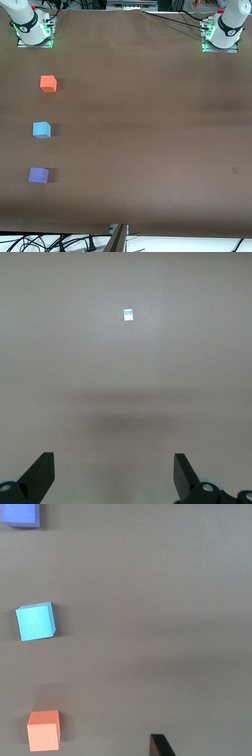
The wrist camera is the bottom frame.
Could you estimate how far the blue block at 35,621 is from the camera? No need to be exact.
Around 51 cm.
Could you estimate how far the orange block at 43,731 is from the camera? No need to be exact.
Around 57 cm.
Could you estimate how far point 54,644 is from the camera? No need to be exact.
Around 59 cm.
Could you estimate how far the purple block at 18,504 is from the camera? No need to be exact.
Around 47 cm.
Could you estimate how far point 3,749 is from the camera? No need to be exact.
Around 62 cm.
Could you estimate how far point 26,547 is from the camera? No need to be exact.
Around 54 cm.
